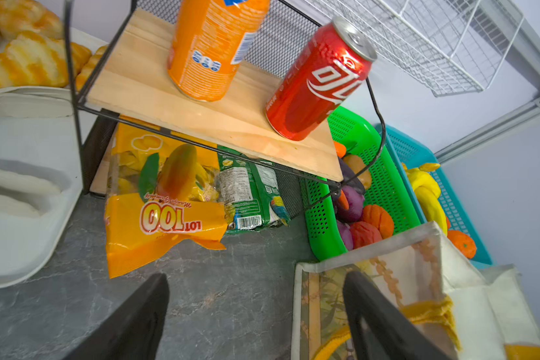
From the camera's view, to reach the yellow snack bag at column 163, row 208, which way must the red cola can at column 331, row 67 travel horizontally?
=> Left.
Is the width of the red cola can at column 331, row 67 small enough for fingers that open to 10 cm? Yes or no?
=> Yes.
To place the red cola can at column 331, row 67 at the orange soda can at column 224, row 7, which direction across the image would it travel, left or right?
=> Left.
